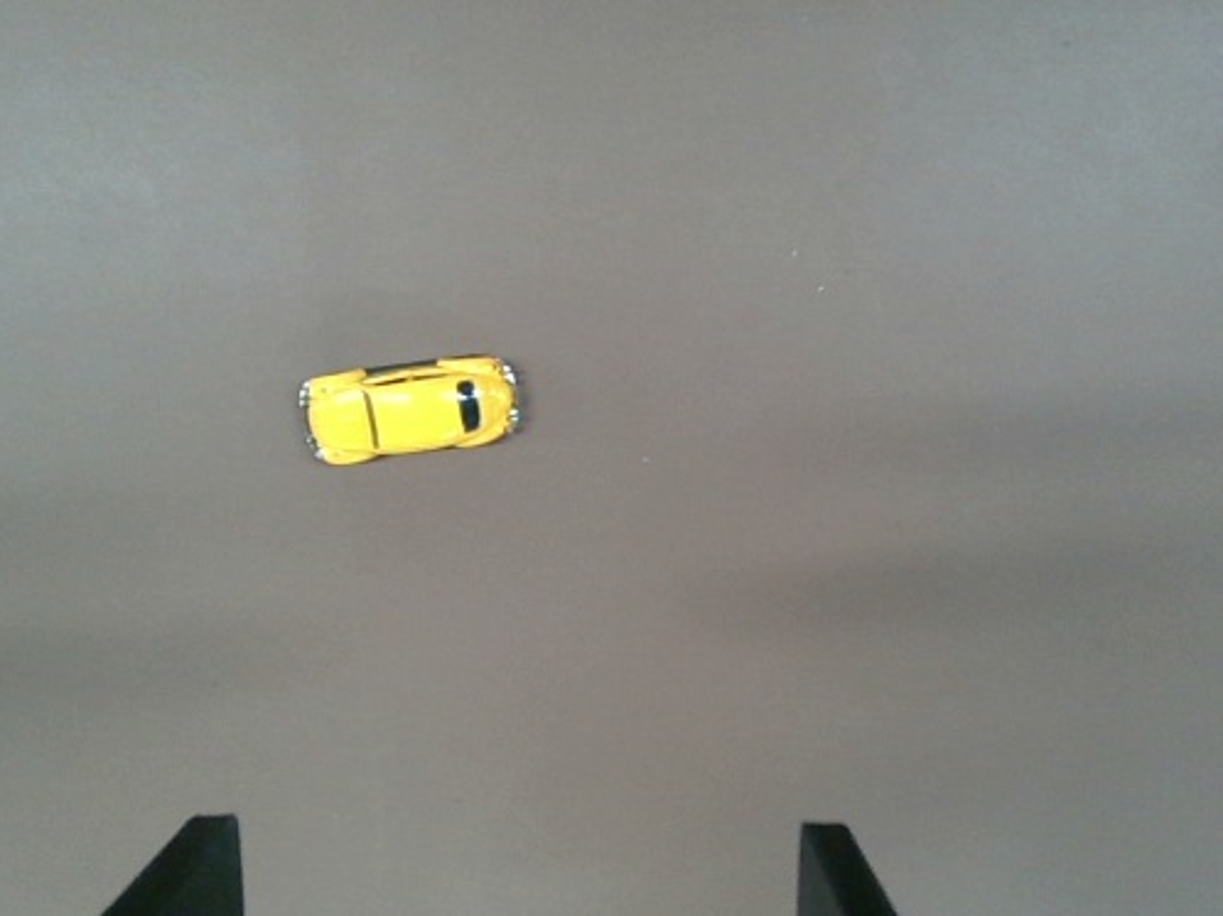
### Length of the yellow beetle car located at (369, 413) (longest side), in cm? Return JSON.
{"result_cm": 11.0}

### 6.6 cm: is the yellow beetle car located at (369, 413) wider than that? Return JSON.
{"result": false}

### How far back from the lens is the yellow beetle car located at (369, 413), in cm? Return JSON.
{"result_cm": 47.9}

